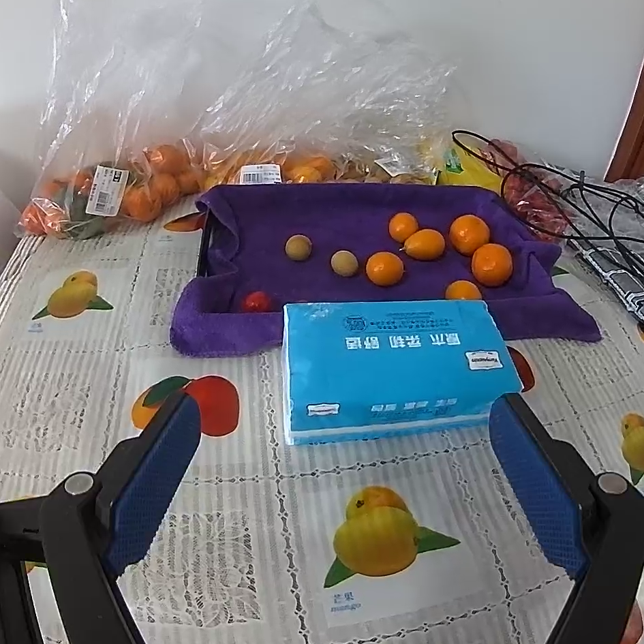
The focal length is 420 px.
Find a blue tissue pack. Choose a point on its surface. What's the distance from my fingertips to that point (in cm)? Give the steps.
Where the fingertips would meet: pixel (346, 394), depth ≈ 13.1 cm
Blue tissue pack: pixel (369, 370), depth ≈ 25.5 cm
Forward = object depth - fingertip depth = 25.5 - 13.1 = 12.4 cm
Right of the fingertips ≈ 1.4 cm
Down from the fingertips ≈ 1.7 cm
Distance = √(forward² + right² + down²) = √(12.4² + 1.4² + 1.7²) = 12.6 cm
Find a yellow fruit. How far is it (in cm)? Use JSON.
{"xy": [377, 542], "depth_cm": 22.4}
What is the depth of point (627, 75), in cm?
55.9
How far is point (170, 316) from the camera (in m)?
0.346
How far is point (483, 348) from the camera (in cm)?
27.8
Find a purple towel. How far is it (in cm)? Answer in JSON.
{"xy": [251, 219], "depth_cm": 45.5}
